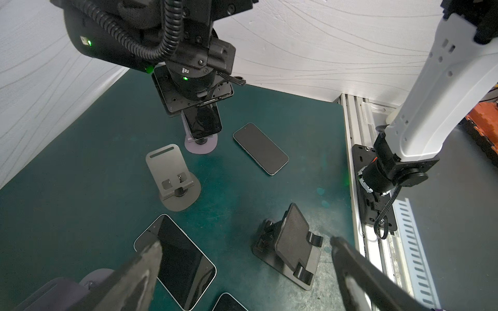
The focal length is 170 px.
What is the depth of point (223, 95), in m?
0.27
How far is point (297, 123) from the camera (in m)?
0.51
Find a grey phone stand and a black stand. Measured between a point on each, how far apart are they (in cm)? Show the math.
Grey phone stand: pixel (179, 185), depth ≈ 32.2 cm
Black stand: pixel (286, 246), depth ≈ 23.5 cm
Difference in the image plane ≈ 18.8 cm
Depth difference = 32.2 - 23.5 = 8.7 cm
Straight-line distance = sqrt(difference in the image plane^2 + depth difference^2) = sqrt(18.8^2 + 8.7^2) = 20.7 cm
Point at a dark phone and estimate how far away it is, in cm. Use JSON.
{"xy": [225, 298], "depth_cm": 28.4}
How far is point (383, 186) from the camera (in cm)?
36.5
